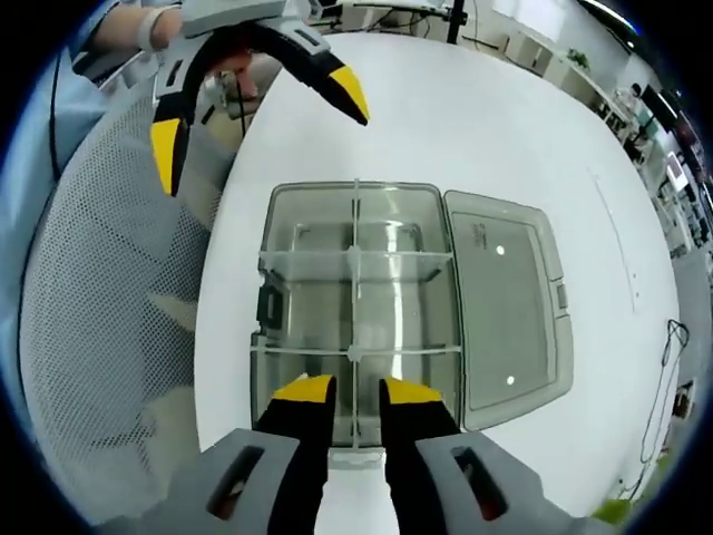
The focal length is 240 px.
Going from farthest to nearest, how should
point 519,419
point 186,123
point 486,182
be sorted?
point 486,182 → point 519,419 → point 186,123

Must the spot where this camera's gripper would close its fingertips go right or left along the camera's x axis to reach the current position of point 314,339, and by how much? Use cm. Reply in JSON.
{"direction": "left", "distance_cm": 3.4}

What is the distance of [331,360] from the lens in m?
0.157

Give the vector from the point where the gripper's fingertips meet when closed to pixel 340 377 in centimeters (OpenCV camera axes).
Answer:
(-1.6, 1.1, 2.7)

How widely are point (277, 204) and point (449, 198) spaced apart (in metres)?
0.121

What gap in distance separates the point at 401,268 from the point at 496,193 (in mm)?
152

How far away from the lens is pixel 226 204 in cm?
20.1

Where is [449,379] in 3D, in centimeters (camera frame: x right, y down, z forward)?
(5.5, 6.4, 12.3)

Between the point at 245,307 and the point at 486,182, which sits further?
the point at 486,182

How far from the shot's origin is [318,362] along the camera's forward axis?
0.156 metres

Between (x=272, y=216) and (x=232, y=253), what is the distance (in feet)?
0.227

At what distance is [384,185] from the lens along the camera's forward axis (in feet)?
0.490

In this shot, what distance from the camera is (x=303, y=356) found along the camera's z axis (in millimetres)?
158

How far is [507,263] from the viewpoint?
0.154 metres

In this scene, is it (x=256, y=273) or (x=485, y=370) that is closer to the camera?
(x=485, y=370)

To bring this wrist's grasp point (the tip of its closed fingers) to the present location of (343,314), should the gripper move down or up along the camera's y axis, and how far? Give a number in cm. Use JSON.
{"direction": "up", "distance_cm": 3.1}

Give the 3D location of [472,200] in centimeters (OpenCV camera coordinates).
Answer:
(8.8, -5.5, 15.9)

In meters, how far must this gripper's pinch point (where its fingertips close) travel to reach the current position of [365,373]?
0.030

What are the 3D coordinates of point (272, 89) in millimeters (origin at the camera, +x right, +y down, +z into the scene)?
(-135, -290, 273)

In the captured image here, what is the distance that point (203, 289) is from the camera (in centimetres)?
17.5

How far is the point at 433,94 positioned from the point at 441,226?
10.54 inches

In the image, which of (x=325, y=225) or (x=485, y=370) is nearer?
(x=485, y=370)

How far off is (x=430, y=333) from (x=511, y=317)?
0.063 m

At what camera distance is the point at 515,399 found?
11.9cm

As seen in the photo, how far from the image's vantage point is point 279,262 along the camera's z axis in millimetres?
137

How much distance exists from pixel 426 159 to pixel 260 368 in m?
0.233

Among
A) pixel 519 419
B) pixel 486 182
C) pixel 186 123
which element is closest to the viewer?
pixel 186 123
